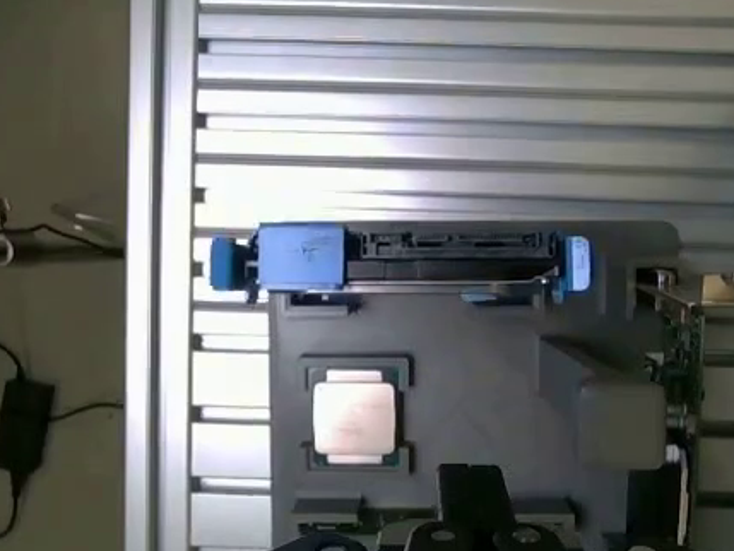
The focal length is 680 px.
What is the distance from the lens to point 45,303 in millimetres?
1263

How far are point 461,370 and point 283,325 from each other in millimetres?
97

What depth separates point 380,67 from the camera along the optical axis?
14.38 inches

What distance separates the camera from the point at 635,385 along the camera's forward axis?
0.214 m

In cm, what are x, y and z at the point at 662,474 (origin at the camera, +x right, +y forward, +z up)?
(12.7, 27.7, -8.5)

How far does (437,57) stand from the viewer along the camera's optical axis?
0.363 metres

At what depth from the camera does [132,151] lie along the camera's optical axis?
0.378 metres

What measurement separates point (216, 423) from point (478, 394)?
5.70 inches

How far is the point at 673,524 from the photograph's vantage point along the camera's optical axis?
274mm

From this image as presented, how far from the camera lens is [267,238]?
20.7 centimetres

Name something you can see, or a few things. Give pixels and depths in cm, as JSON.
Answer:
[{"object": "processor chip", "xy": [353, 420], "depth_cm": 34.6}]

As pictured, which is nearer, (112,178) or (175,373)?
(175,373)

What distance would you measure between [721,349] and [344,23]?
0.886 feet

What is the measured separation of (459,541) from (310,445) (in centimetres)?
25.7

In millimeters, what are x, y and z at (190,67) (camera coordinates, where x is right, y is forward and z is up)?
(-95, 375, 113)

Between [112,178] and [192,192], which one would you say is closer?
[192,192]

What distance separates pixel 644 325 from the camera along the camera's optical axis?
345 mm

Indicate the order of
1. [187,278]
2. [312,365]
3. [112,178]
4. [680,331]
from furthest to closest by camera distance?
[112,178]
[187,278]
[312,365]
[680,331]
